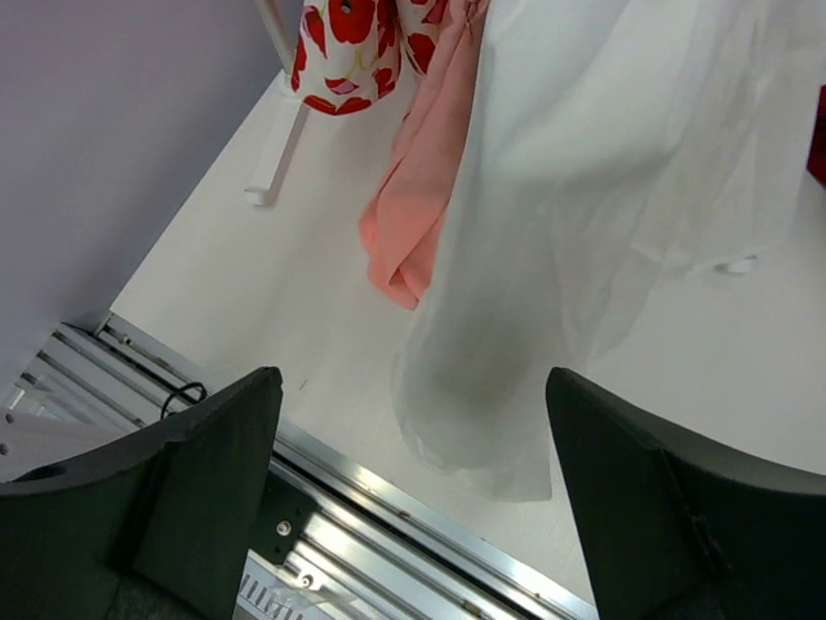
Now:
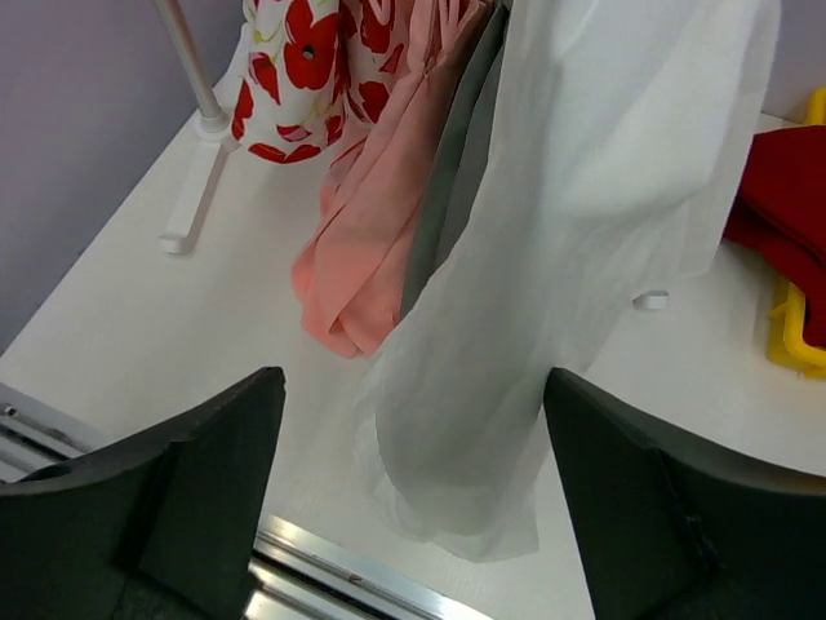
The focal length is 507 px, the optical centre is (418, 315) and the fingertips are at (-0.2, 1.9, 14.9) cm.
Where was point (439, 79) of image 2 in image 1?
[480, 27]
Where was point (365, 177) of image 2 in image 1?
[419, 130]
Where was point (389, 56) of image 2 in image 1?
[430, 7]
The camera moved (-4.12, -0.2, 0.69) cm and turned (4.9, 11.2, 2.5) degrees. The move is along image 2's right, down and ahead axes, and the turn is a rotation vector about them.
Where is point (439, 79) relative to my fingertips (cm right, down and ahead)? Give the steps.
In image 1: (480, 27)
Lens distortion: small
With the camera's turn undone = (480, 27) rotated by (-4.9, -11.2, -2.5) degrees = (369, 82)
Shift in x = 369 - 439 = -70 px
Pixels from centre = 369 - 418 = -49 px
Depth = (focal length * move right - pixels from centre * move ahead) / shift = (507 * (-4.12) - (-49) * 0.69) / (-70) = (-2088.84 - (-33.81)) / (-70) = -2055.03 / (-70) = 29.4 cm
Right of the camera = (x - centre x) * depth / focal length = (439 - 418) * 29.4 / 507 = 1.2 cm
Down from the camera = (y - centre y) * depth / focal length = (79 - 315) * 29.4 / 507 = -13.7 cm
From the fingertips = (right, down, depth) - fingertips = (1.2, -13.7, 29.4) - (-0.2, 1.9, 14.9) = (1.4, -15.6, 14.5) cm
Between the fingers? no
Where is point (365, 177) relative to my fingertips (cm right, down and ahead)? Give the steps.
In image 1: (419, 130)
Lens distortion: small
With the camera's turn undone = (419, 130) rotated by (-4.9, -11.2, -2.5) degrees = (313, 177)
Shift in x = 313 - 365 = -52 px
Pixels from centre = 313 - 418 = -105 px
Depth = (focal length * move right - pixels from centre * move ahead) / shift = (507 * (-4.12) - (-105) * 0.69) / (-52) = (-2088.84 - (-72.45)) / (-52) = -2016.39 / (-52) = 38.8 cm
Right of the camera = (x - centre x) * depth / focal length = (365 - 418) * 38.8 / 507 = -4.1 cm
Down from the camera = (y - centre y) * depth / focal length = (177 - 315) * 38.8 / 507 = -10.6 cm
From the fingertips = (right, down, depth) - fingertips = (-4.1, -10.6, 38.8) - (-0.2, 1.9, 14.9) = (-3.9, -12.5, 23.9) cm
Between the fingers? no
